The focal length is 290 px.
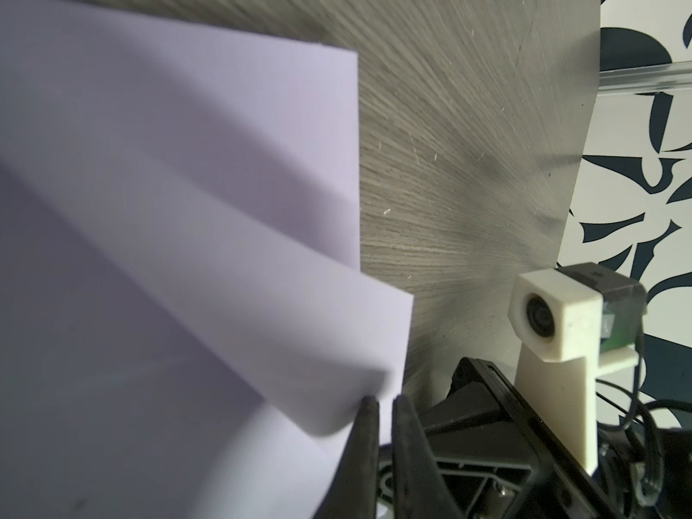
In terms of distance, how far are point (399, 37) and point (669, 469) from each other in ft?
0.76

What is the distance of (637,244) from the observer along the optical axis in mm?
514

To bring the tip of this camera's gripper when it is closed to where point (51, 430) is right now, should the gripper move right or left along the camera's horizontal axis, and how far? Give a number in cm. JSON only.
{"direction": "left", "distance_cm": 6.6}

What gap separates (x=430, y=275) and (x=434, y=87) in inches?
3.45

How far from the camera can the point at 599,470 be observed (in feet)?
0.47

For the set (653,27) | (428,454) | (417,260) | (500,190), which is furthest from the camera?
(653,27)

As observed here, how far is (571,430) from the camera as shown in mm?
126

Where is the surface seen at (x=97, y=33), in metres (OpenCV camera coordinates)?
(-0.041, -0.035, 0.053)

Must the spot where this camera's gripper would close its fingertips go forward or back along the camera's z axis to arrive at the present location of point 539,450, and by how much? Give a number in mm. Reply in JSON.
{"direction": "forward", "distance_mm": 29}

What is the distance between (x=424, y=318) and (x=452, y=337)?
5.5 centimetres

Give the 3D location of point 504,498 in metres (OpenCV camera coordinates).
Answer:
(0.072, 0.101, 0.126)

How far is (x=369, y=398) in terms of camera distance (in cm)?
9.1

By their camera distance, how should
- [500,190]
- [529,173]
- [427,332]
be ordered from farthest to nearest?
[529,173], [500,190], [427,332]

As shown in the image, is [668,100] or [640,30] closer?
[640,30]

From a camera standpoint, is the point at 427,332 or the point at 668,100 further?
the point at 668,100

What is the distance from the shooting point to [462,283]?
19.8 centimetres

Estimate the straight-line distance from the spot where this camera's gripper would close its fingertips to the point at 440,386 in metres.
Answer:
0.13

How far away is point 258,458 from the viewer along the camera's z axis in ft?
0.31

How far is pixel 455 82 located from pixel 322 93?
8.8 centimetres

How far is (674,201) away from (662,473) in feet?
2.04

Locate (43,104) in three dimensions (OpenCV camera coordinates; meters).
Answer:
(-0.047, -0.023, 0.052)

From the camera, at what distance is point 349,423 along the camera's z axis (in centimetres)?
10.6

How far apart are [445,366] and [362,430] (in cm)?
15.0

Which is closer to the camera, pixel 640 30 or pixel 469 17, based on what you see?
pixel 469 17

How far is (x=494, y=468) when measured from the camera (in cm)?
12.2

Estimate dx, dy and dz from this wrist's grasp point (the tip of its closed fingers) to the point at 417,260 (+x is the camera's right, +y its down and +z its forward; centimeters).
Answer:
(2.6, -4.7, 5.0)

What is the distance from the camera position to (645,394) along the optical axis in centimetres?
49.9
